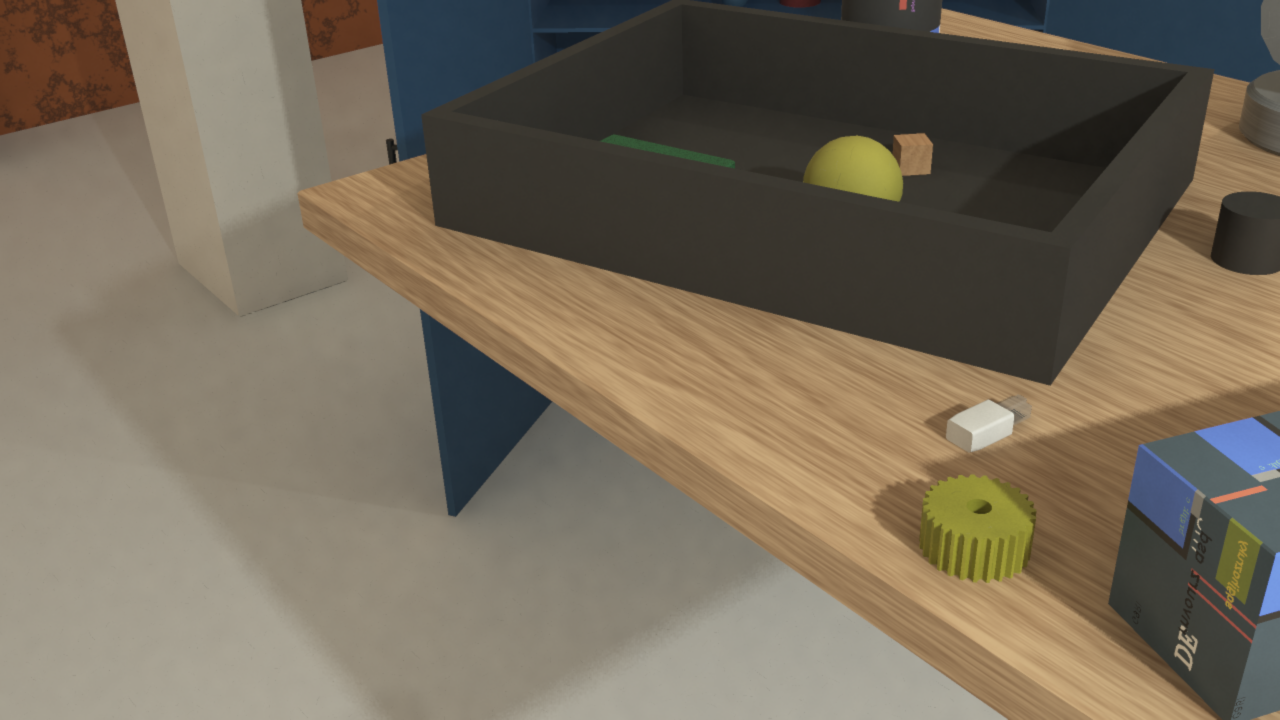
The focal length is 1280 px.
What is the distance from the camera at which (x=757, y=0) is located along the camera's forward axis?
210.8cm

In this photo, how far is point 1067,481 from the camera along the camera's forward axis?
566 millimetres

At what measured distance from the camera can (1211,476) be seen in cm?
43.9

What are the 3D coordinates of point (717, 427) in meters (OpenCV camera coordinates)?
(0.037, 0.032, 0.613)

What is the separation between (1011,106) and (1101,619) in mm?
484

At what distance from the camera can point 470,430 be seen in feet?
6.689

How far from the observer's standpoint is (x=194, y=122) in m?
2.454

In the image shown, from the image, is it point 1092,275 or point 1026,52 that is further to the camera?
point 1026,52

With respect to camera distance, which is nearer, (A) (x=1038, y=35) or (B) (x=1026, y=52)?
(B) (x=1026, y=52)

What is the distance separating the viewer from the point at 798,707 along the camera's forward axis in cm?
166.5

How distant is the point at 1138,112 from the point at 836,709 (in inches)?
40.54

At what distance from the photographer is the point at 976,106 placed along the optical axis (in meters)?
0.895

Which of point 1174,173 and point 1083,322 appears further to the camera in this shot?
point 1174,173

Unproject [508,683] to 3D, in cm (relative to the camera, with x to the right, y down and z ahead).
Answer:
(-17.7, 43.4, 172.1)

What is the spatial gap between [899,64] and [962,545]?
0.500 m

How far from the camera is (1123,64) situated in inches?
32.59

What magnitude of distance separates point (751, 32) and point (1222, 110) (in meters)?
0.357
